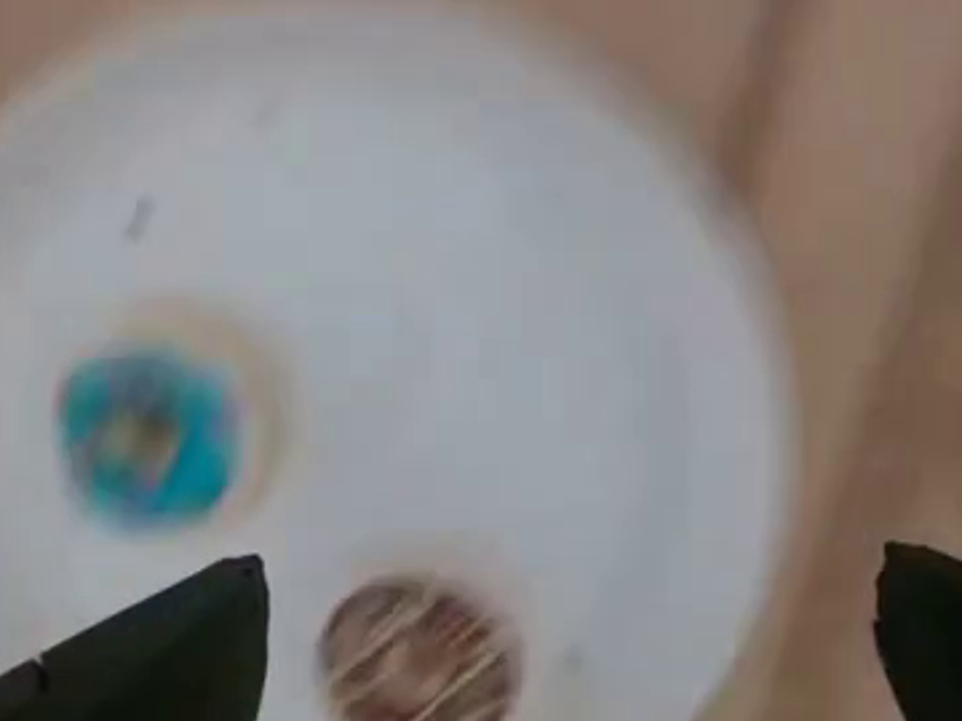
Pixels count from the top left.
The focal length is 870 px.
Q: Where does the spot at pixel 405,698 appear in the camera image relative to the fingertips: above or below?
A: below
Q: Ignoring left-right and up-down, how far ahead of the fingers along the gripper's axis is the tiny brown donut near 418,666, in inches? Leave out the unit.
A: 3.1
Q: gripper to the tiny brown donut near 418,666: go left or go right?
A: left
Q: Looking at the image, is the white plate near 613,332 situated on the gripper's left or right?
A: right
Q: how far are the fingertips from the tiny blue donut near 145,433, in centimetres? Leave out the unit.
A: 12.8
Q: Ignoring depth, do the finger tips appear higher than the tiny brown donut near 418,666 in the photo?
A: yes
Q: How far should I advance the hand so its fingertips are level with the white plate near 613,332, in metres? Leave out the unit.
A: 0.090
